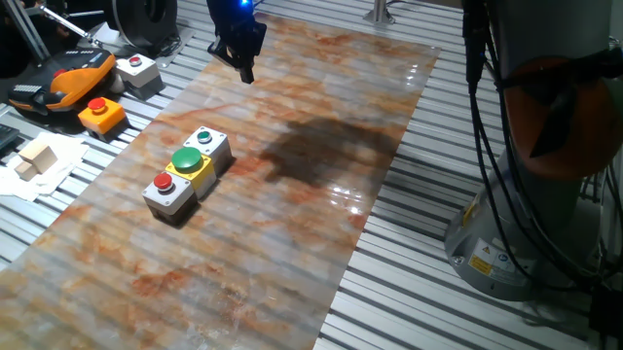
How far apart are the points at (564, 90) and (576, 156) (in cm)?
7.3
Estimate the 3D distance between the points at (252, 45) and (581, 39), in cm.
52.4
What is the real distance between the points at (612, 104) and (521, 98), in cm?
8.7
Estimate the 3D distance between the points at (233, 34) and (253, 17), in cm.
5.4
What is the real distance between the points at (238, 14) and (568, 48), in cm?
48.7
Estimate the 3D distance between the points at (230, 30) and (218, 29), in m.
0.019
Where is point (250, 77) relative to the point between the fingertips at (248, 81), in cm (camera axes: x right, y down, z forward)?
0.5, -0.6, -0.6
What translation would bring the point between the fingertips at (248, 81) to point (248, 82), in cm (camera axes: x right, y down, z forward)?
0.2, 0.5, -1.4
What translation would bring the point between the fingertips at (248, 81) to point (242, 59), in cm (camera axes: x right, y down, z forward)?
-0.4, -2.8, -4.7
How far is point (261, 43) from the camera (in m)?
0.823
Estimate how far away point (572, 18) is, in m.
0.447
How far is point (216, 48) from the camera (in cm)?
75.6
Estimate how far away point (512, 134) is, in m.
0.527
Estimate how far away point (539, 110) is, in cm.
48.8
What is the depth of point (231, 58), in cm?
77.9
